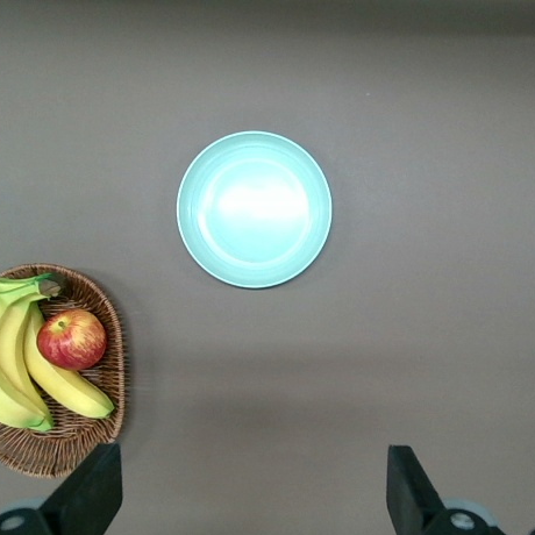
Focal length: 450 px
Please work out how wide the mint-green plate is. 0.196 metres
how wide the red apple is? 0.078 metres
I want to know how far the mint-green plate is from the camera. 0.586 metres
